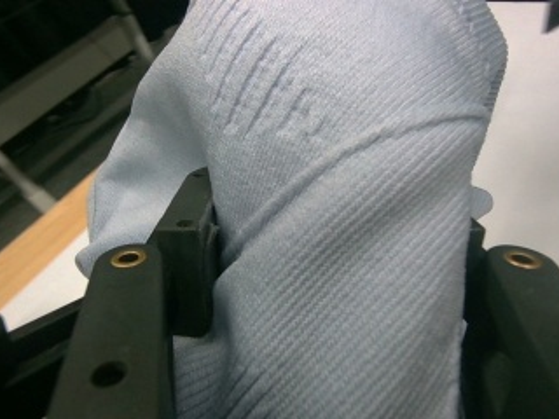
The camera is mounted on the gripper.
The knit fabric at 345,217 has a depth from the camera of 6.7 cm.
The distance between the lens and the spot at pixel 495,133 is 33.2 cm.
The estimated depth of the spot at pixel 212,278 from the camera is 8.3 cm.
The distance between the lens and the spot at pixel 351,339 is 6.6 cm.
